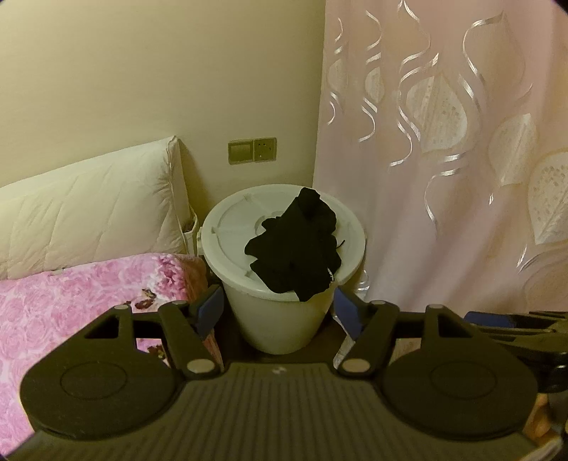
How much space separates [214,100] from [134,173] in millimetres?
314

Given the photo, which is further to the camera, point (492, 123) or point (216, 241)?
point (216, 241)

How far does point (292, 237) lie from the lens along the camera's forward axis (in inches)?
23.14

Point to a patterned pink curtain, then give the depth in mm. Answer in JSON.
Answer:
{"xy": [444, 160], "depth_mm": 342}

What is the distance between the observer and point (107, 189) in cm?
62.8

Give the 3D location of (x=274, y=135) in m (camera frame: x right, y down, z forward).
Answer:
(-0.022, -0.305, 0.832)

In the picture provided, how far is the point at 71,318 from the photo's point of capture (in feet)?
1.60

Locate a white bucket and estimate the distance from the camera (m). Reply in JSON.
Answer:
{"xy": [227, 227], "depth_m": 0.751}

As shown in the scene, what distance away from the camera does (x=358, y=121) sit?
58.5cm

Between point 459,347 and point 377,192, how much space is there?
0.60 metres

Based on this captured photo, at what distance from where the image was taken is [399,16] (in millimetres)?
341

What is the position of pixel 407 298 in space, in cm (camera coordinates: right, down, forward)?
(26.6, 14.7, 50.7)

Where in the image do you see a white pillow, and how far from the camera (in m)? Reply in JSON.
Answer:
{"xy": [89, 213], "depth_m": 0.619}

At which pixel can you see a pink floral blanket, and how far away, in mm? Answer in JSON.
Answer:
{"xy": [71, 305], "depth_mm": 521}

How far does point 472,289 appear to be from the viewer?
0.35m

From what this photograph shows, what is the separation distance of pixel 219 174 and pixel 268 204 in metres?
0.21

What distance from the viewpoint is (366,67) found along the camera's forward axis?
19.29 inches

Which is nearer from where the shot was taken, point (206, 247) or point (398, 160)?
point (398, 160)

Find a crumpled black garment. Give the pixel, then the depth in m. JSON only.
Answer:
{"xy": [298, 245], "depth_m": 0.573}

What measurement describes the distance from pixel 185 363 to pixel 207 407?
0.70 inches

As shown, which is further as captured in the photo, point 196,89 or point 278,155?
point 278,155

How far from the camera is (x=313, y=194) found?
0.67 meters
